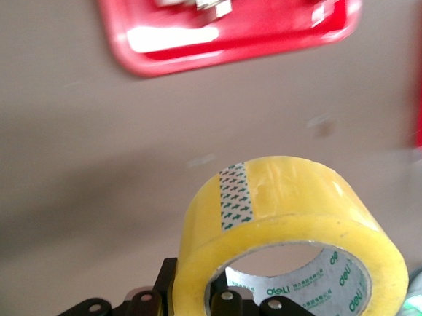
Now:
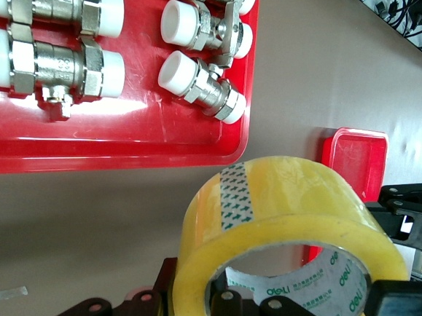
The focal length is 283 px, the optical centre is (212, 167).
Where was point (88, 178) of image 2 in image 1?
[230, 71]
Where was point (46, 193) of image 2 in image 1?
[206, 87]
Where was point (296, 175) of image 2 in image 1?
moved
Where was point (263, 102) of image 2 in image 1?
out of view
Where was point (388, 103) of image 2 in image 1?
out of view
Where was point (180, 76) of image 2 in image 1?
out of view
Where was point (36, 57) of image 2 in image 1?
out of view
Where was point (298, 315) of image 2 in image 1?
on the gripper
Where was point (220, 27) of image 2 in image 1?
out of view
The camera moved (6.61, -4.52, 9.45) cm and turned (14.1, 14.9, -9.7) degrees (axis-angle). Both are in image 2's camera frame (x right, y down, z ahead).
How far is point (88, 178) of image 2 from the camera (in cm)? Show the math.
Match in image 1: (230, 71)
Lens distortion: small
Without the rotation = (230, 71) rotated by (-14.1, -14.9, 9.7) degrees = (166, 141)
Parallax in x = 166 - 88 = 78 px
Pixels from centre = 166 - 212 = -46 px
Depth = (focal length · move right - pixels from centre · move ahead) / parallax = (283 · 6.61 - (-46) · 9.45) / 78 = (1870.63 - (-434.7)) / 78 = 2305.33 / 78 = 29.6 cm
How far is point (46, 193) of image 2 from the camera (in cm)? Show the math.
Match in image 1: (206, 87)
Lens distortion: small
Without the rotation = (206, 87) rotated by (-14.1, -14.9, 9.7) degrees = (140, 151)
Parallax in x = 140 - 46 = 94 px
Pixels from centre = 140 - 212 = -72 px
Depth = (focal length · move right - pixels from centre · move ahead) / parallax = (283 · 6.61 - (-72) · 9.45) / 94 = (1870.63 - (-680.4)) / 94 = 2551.03 / 94 = 27.1 cm
